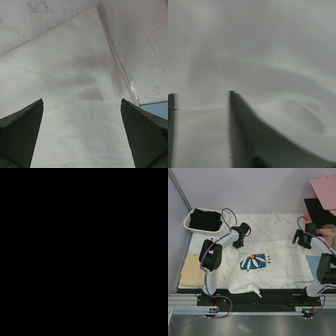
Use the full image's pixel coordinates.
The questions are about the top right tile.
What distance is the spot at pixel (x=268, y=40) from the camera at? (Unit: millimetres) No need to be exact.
Approximately 182 millimeters.
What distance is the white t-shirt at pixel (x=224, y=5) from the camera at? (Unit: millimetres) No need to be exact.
Approximately 173 millimeters.
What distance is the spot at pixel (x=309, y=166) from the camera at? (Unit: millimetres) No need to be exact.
Approximately 72 millimeters.
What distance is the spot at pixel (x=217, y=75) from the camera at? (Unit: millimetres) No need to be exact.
Approximately 196 millimeters.
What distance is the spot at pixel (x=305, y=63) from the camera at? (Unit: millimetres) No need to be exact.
Approximately 187 millimeters.
